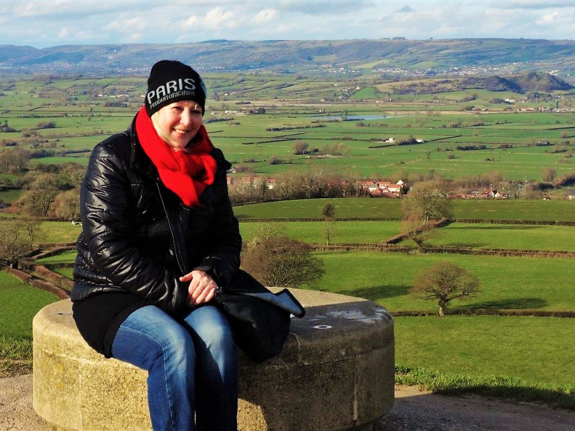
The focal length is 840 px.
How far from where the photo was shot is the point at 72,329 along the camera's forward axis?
21.6ft

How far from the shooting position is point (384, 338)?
6956mm

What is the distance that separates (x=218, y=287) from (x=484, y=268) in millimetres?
47307

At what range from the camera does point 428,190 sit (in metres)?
68.5

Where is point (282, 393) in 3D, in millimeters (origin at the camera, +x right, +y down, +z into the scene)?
(-34, 1334, 6258)

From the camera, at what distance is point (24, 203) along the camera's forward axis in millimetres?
63993

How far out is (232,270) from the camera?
6213 mm

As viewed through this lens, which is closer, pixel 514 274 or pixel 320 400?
pixel 320 400

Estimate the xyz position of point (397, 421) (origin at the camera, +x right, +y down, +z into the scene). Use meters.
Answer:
(1.03, 1.92, 7.82)

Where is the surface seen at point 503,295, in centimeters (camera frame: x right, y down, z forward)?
(1173, 433, 4554)

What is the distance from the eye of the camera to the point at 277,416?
6265 millimetres

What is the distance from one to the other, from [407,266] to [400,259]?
231 cm

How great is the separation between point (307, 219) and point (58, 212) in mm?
18990

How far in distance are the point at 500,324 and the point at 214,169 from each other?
3521 centimetres

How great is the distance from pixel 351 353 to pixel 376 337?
0.35 meters

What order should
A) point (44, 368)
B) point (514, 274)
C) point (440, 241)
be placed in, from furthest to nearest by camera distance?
point (440, 241) > point (514, 274) > point (44, 368)

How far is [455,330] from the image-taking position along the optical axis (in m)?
37.8

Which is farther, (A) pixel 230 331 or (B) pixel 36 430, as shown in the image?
(B) pixel 36 430

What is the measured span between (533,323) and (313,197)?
41229 millimetres

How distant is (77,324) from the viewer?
614 centimetres

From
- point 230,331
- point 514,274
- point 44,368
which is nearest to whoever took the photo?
point 230,331

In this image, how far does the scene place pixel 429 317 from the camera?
41150mm

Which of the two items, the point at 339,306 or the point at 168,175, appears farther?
the point at 339,306
